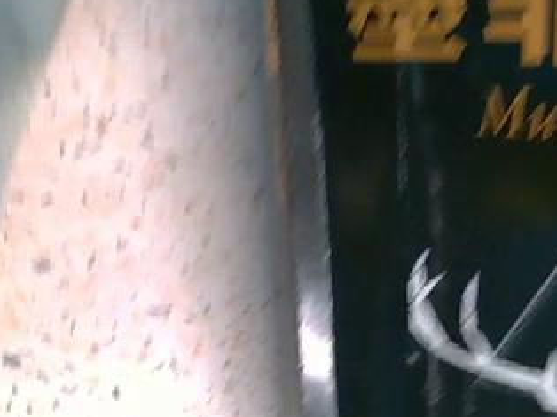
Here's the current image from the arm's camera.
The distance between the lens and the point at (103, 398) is 0.201 m.
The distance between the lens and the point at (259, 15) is 0.208 m.
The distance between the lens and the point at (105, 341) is 0.200 m.
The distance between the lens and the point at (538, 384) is 0.148 m.
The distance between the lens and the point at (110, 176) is 0.197 m.
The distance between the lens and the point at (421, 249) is 0.153 m.
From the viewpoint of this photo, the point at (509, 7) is 0.129 m away.
